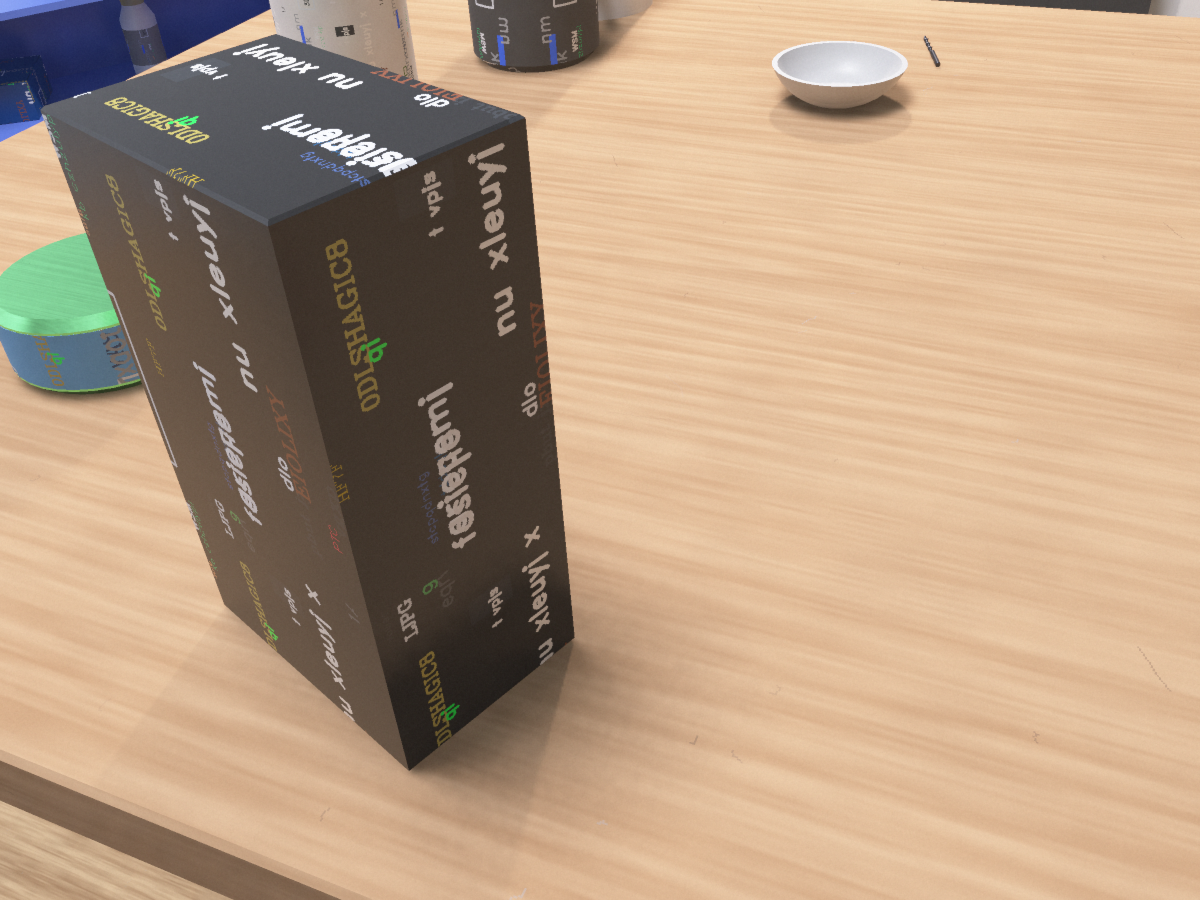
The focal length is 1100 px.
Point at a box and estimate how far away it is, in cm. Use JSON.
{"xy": [341, 364], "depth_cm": 21.8}
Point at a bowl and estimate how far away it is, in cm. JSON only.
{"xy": [839, 71], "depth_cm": 66.7}
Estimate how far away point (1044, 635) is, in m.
0.317
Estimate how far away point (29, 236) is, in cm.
55.9
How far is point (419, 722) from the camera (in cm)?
28.5
